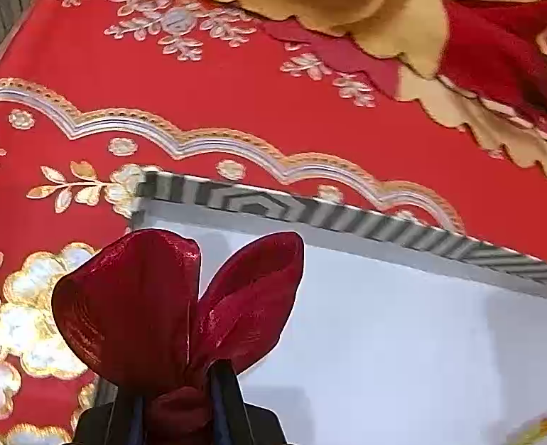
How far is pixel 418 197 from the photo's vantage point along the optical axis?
9.20 inches

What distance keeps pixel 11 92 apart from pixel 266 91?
133mm

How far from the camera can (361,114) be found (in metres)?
0.25

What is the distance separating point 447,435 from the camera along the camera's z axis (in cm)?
17.9

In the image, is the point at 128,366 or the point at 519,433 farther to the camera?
the point at 519,433

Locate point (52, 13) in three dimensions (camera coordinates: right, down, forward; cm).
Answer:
(-11.9, -12.6, 21.0)

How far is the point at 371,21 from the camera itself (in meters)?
0.27

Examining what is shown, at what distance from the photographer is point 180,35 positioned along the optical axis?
238mm

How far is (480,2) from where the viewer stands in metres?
0.31

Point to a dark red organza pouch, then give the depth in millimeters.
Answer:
(174, 303), 106 millimeters

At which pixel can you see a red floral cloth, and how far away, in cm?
[181, 104], 21.6 cm

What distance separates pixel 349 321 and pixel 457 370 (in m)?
0.07

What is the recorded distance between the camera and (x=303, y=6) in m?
0.27

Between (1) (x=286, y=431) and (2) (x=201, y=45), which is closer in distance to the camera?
(1) (x=286, y=431)

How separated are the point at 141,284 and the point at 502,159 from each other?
267mm

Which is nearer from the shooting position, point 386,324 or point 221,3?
point 386,324

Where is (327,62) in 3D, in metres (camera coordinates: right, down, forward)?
(0.036, -0.098, 0.258)

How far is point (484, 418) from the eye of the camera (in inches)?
7.41

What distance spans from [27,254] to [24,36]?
0.12 meters
